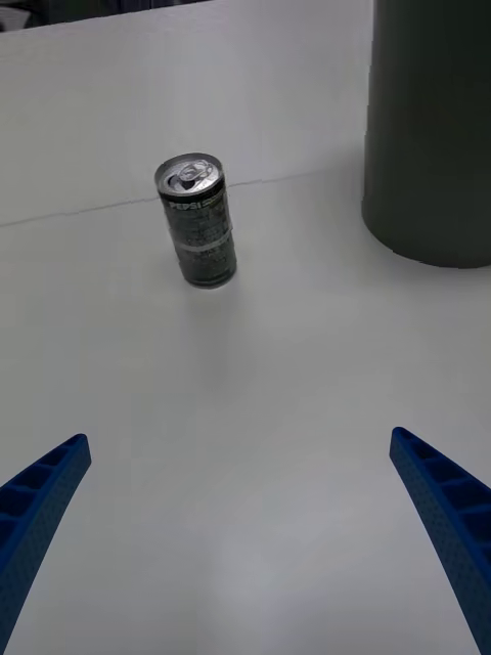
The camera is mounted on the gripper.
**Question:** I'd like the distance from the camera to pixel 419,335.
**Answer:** 32.0 cm

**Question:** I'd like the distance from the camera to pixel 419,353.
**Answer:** 31.0 cm

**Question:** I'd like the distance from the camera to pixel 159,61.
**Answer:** 67.8 cm

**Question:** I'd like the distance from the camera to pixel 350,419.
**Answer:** 28.4 cm

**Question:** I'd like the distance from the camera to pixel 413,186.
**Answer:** 31.0 cm

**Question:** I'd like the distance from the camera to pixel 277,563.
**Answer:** 23.7 cm

